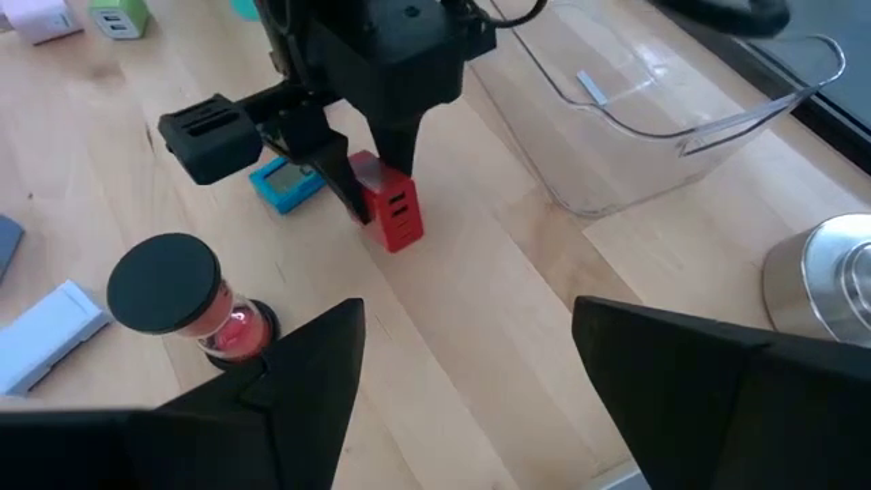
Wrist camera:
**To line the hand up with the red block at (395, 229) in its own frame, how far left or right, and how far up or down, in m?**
Left by 0.034 m and down by 0.033 m

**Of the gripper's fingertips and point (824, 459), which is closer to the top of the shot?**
The gripper's fingertips

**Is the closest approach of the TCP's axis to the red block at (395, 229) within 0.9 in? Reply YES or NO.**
NO

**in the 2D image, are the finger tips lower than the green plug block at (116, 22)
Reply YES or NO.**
YES

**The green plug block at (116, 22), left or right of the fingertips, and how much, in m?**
Left by 0.287 m

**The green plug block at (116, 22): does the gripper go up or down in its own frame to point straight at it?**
Up

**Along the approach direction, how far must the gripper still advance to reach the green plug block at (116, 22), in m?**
Roughly 0.328 m

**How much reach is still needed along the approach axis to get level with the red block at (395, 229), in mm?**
Roughly 162 mm

